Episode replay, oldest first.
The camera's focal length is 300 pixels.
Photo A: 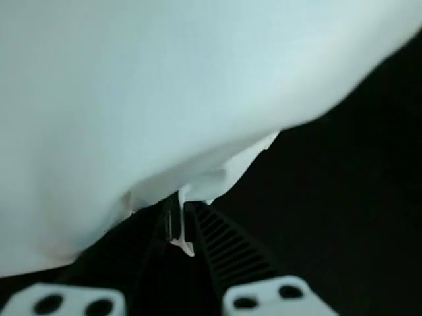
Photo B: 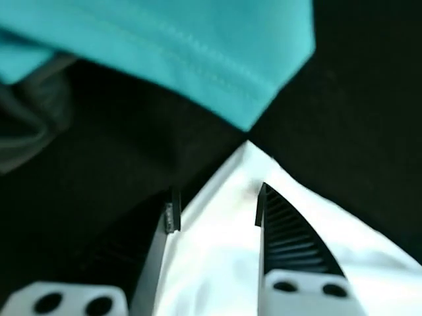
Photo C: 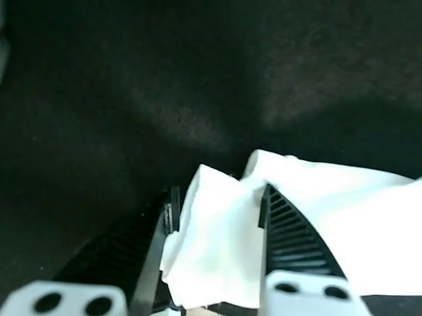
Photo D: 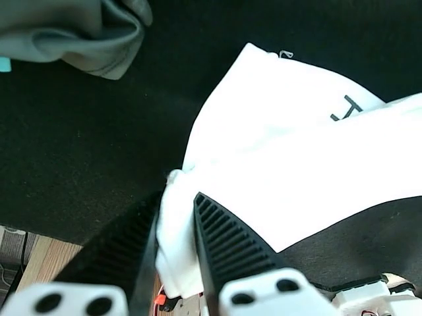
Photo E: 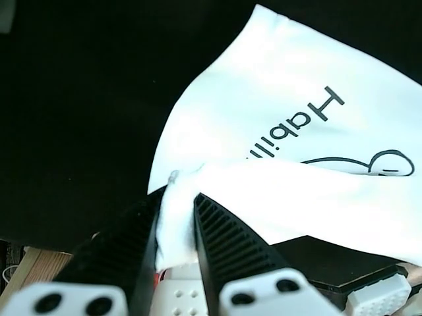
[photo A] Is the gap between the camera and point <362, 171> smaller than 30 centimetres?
Yep.
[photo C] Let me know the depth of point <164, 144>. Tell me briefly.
The camera is 15.1 centimetres from point <164, 144>.
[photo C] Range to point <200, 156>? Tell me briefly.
Its depth is about 15.3 centimetres.
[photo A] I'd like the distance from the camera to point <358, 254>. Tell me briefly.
The depth is 14.6 centimetres.
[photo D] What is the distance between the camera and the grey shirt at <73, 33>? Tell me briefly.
Estimated at 16.2 centimetres.
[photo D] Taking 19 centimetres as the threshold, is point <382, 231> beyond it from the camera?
Yep.
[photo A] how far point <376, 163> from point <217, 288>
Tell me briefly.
9.4 centimetres
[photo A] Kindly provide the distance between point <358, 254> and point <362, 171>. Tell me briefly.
That's roughly 4.2 centimetres.
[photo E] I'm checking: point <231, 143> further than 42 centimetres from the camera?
Nope.
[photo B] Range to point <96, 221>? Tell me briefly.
About 16.2 centimetres.
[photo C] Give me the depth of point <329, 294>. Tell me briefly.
Looks like 7.9 centimetres.
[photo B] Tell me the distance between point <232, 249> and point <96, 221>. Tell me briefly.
Roughly 7.5 centimetres.
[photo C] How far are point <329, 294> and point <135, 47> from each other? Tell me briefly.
Roughly 11.9 centimetres.
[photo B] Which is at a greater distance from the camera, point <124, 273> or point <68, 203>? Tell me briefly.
My answer is point <68, 203>.
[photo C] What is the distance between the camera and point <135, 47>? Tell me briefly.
I'd say 13.2 centimetres.
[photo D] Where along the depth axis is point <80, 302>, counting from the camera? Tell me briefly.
The camera is 6.9 centimetres from point <80, 302>.
